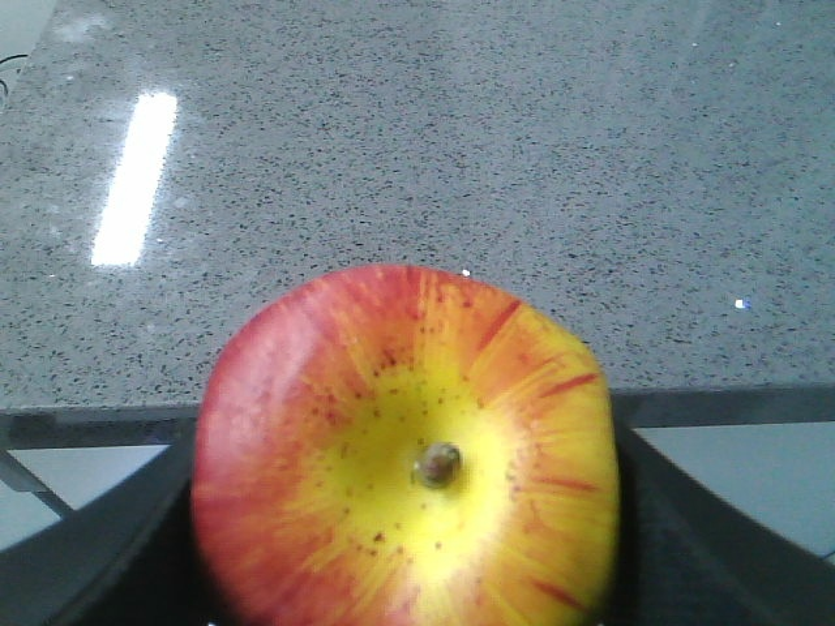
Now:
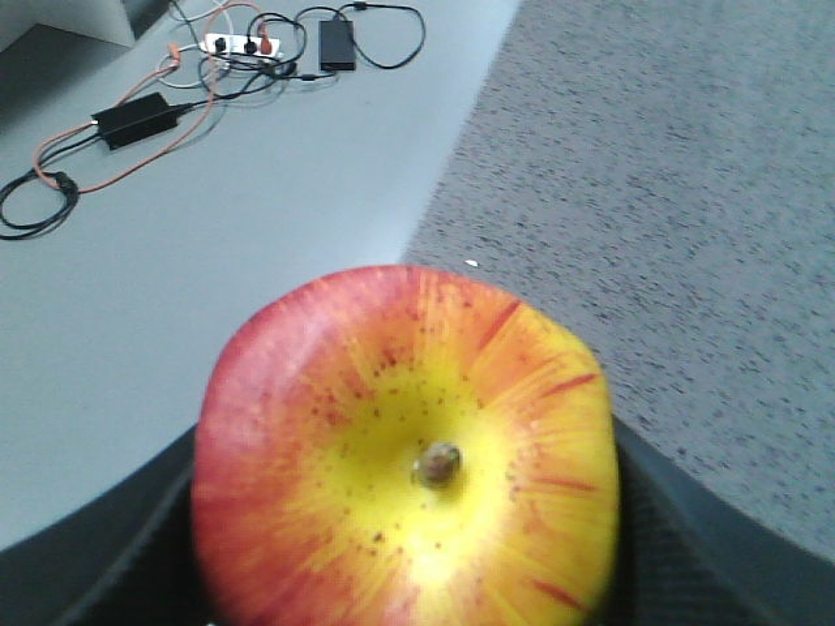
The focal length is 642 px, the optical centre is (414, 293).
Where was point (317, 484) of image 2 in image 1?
moved
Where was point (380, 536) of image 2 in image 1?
moved
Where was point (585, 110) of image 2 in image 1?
[132, 48]
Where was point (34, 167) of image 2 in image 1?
out of view
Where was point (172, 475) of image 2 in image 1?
on the gripper
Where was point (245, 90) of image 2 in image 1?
out of view
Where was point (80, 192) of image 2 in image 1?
out of view
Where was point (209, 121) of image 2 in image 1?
out of view
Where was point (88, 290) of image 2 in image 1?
out of view
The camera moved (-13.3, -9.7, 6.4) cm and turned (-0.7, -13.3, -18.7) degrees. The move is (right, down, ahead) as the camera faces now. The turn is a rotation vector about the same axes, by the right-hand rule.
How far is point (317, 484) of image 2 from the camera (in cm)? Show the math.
In image 1: it moved, so can't triangulate
Estimated depth ≈ 8.8 cm
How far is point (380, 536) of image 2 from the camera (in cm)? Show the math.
In image 1: it moved, so can't triangulate
Estimated depth ≈ 8.6 cm
